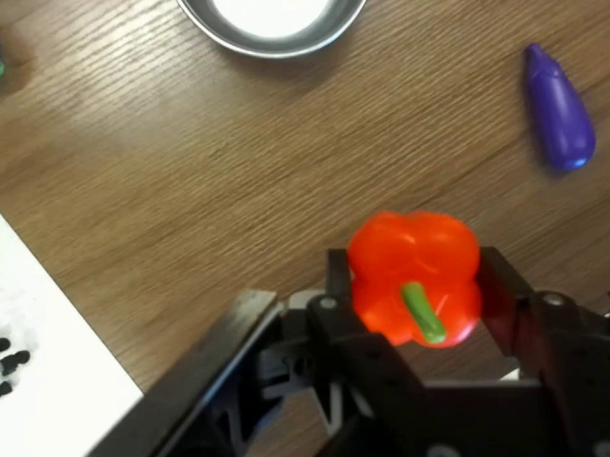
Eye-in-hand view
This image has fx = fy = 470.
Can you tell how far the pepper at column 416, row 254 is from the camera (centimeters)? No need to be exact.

15 centimeters

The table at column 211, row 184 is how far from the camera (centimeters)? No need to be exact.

32 centimeters

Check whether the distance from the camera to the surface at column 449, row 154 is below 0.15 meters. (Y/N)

N

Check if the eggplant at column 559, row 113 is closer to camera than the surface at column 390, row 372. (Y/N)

N

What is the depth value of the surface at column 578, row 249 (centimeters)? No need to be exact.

34 centimeters

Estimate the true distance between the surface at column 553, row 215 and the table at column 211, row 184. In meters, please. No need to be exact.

0.25 meters

